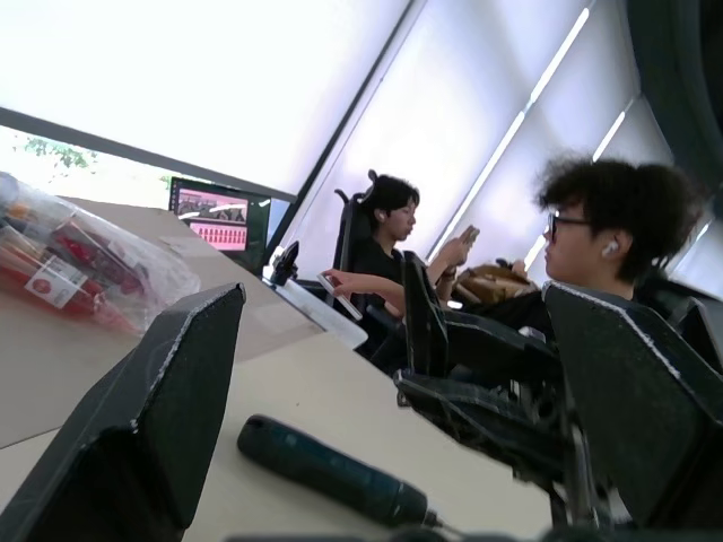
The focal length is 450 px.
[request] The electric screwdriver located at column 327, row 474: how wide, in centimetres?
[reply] 3.6
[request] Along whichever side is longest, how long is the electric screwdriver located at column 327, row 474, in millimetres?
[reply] 198
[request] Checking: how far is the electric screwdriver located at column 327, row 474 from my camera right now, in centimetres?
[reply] 37.1
